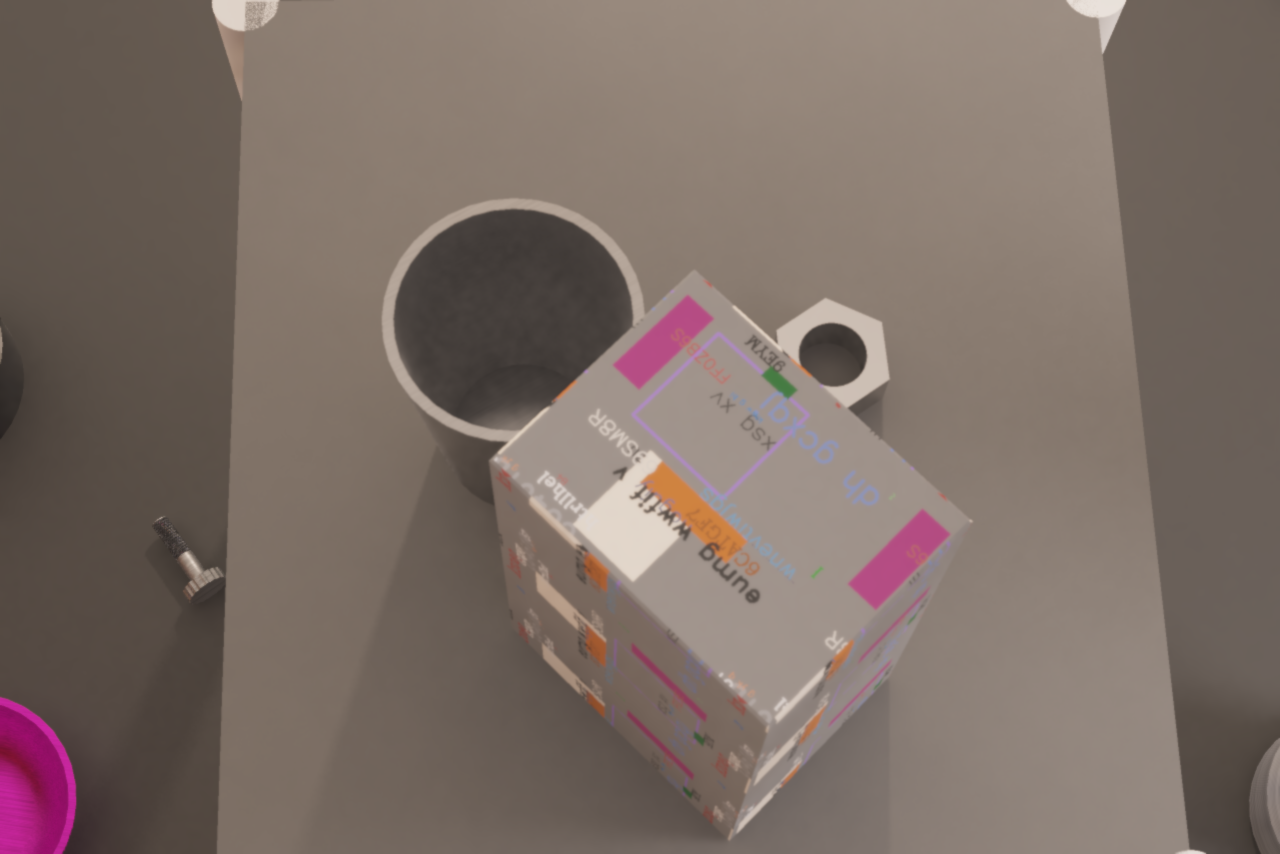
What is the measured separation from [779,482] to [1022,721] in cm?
17.8

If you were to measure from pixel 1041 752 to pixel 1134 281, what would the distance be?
43.4cm

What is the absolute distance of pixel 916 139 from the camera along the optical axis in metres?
0.723

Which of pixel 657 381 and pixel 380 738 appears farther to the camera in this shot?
pixel 380 738

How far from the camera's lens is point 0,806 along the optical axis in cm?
94.9

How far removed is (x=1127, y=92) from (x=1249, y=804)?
34.2 centimetres

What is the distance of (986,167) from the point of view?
720mm

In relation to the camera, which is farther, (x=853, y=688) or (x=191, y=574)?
(x=191, y=574)

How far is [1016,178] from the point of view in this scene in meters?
0.719

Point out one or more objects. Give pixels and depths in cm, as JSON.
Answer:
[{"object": "nut", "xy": [848, 336], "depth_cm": 68.8}, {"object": "box", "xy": [715, 550], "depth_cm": 51.3}]

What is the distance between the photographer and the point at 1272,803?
93.0 centimetres

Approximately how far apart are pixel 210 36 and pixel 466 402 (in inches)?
17.97

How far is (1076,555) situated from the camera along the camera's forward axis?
0.677m

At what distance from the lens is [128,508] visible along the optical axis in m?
0.997

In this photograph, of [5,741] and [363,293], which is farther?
[5,741]

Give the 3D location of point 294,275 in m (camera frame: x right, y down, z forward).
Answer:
(-0.108, -0.047, 0.703)

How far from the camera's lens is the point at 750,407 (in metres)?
0.525

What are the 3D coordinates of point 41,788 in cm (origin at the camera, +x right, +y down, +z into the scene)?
(-25.2, 15.2, 94.9)
